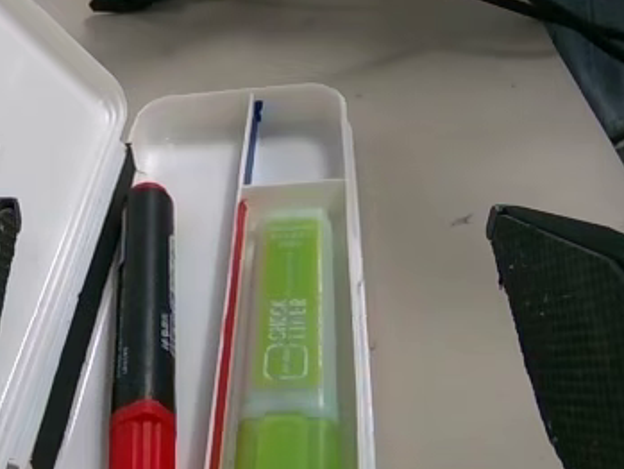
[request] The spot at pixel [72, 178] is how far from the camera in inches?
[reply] 9.6 inches
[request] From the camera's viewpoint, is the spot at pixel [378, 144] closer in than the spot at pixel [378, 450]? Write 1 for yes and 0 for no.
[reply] 0
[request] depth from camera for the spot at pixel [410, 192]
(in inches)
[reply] 10.0 inches
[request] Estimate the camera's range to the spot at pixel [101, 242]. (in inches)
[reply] 9.6 inches
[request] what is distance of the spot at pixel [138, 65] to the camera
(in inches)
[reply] 13.1 inches
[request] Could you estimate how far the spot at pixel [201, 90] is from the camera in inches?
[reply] 12.4 inches
